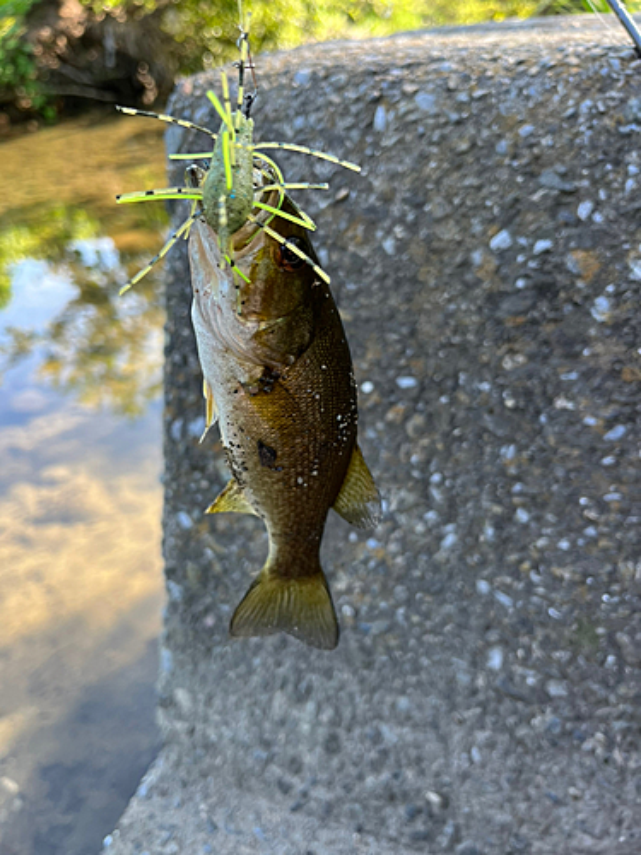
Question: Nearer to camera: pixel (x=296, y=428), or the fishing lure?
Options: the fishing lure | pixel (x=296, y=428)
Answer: the fishing lure

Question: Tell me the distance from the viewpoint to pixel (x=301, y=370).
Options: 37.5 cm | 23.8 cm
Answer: 37.5 cm

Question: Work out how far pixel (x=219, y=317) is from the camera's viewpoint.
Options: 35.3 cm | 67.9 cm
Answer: 35.3 cm

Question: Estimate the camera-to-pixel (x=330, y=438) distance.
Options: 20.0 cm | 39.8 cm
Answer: 39.8 cm

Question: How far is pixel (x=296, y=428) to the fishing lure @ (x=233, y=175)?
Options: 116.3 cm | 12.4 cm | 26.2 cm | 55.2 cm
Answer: 12.4 cm

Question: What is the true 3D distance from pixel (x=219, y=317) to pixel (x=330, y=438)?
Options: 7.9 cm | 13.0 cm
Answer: 7.9 cm

